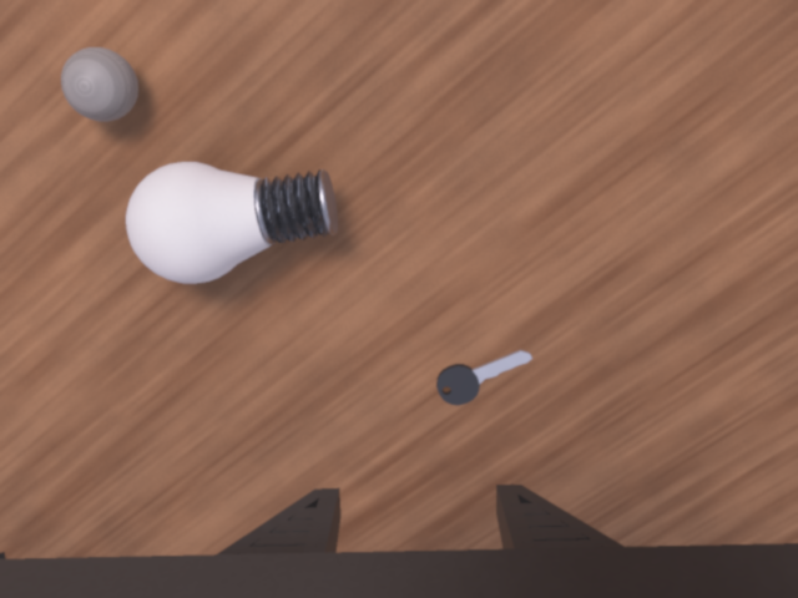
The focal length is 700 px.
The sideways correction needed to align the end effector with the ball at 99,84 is 11.3 cm to the left.
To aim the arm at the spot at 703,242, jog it 11.9 cm to the right and 2.2 cm up.
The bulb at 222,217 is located 14.8 cm from the end effector's fingertips.
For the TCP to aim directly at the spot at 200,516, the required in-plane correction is 10.2 cm to the left and 11.6 cm down.
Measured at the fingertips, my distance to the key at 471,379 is 17.2 cm.
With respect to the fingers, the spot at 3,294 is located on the left.
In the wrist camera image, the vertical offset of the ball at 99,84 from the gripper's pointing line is 8.3 cm up.
